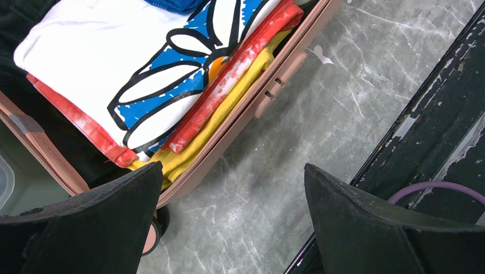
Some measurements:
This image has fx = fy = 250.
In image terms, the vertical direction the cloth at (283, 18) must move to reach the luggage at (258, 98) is down.
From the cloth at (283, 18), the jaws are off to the left as seen in the photo.
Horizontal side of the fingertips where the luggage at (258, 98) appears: right
